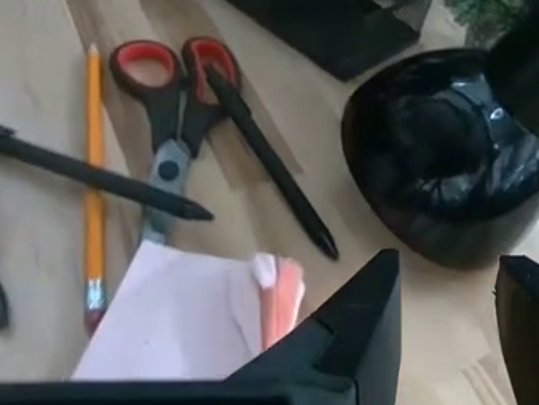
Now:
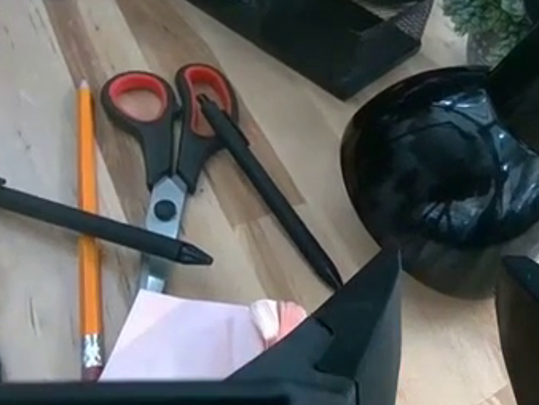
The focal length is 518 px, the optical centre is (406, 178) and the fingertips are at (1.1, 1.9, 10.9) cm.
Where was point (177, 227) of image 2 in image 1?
[179, 186]
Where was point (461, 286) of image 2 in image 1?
[450, 256]
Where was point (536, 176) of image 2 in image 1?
[526, 156]
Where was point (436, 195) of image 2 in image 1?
[429, 170]
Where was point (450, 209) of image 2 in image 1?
[442, 184]
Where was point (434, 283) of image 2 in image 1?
[423, 251]
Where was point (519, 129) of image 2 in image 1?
[512, 107]
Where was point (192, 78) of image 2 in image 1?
[198, 50]
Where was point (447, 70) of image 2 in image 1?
[445, 52]
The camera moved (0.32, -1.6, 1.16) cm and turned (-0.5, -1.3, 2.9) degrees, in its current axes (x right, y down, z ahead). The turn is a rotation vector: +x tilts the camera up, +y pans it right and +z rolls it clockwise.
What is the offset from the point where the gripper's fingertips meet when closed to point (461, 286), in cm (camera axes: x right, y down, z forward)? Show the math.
Same point in image 1: (450, 256)
Lens distortion: small
Corrected for the turn = (450, 256) rotated by (0.5, 1.3, -2.9) degrees = (466, 249)
Parallax in y = 249 - 286 = -37 px
Pixels from centre = 249 - 178 = 71 px
Depth = (focal length * move down - pixels from centre * move ahead) / parallax = (518 * (-1.6) - 71 * 1.16) / (-37) = (-828.8 - 82.36) / (-37) = -911.16 / (-37) = 24.6 cm
Right of the camera = (x - centre x) * depth / focal length = (461 - 406) * 24.6 / 518 = 2.6 cm
Down from the camera = (y - centre y) * depth / focal length = (286 - 178) * 24.6 / 518 = 5.1 cm
Offset = (right, down, depth) - fingertips = (2.6, 5.1, 24.6) - (1.1, 1.9, 10.9) = (1.5, 3.2, 13.7) cm
If I closed now, would that point be between the fingertips? no
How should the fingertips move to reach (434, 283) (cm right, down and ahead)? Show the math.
Same point in image 1: (423, 251)
Lens distortion: small
Corrected for the turn = (423, 251) rotated by (0.5, 1.3, -2.9) degrees = (438, 245)
Parallax in y = 245 - 283 = -38 px
Pixels from centre = 245 - 178 = 67 px
Depth = (focal length * move down - pixels from centre * move ahead) / parallax = (518 * (-1.6) - 67 * 1.16) / (-38) = (-828.8 - 77.72) / (-38) = -906.52 / (-38) = 23.9 cm
Right of the camera = (x - centre x) * depth / focal length = (434 - 406) * 23.9 / 518 = 1.3 cm
Down from the camera = (y - centre y) * depth / focal length = (283 - 178) * 23.9 / 518 = 4.8 cm
Offset = (right, down, depth) - fingertips = (1.3, 4.8, 23.9) - (1.1, 1.9, 10.9) = (0.2, 2.9, 13.0) cm
If I closed now, would that point be between the fingertips? no
